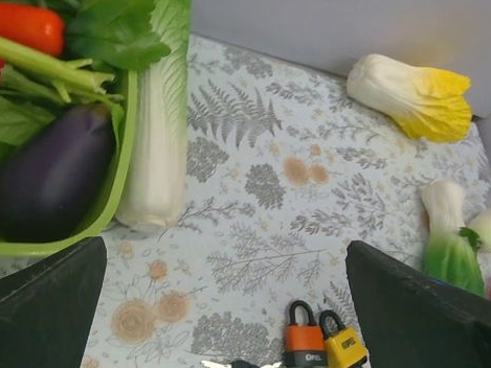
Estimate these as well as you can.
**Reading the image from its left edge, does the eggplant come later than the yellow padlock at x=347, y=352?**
No

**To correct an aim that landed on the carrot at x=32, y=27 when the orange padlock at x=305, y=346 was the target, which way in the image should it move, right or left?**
Right

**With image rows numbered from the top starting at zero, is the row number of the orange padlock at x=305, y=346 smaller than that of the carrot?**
No

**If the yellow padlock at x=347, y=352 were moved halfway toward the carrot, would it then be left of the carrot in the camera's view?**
No

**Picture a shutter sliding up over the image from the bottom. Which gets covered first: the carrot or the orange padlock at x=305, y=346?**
The orange padlock

